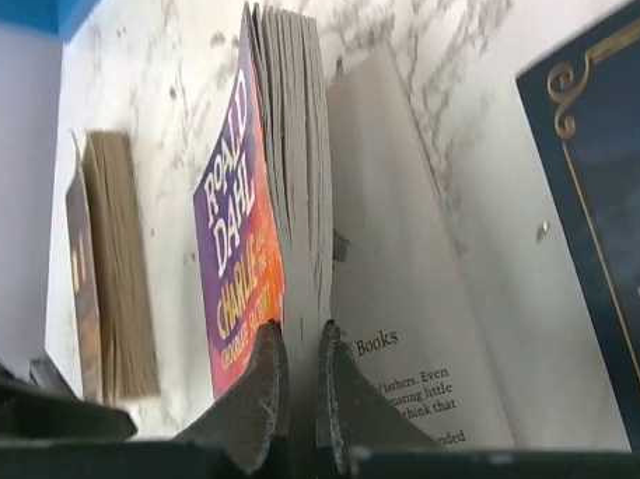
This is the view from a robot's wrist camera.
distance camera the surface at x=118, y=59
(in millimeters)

439 millimeters.

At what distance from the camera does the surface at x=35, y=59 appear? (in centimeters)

59.4 centimeters.

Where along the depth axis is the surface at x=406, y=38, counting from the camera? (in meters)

0.203 meters.

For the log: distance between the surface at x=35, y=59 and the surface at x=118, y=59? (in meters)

0.220 meters.

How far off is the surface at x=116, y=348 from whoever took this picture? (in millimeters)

366 millimeters.

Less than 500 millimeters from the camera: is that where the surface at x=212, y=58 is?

Yes.

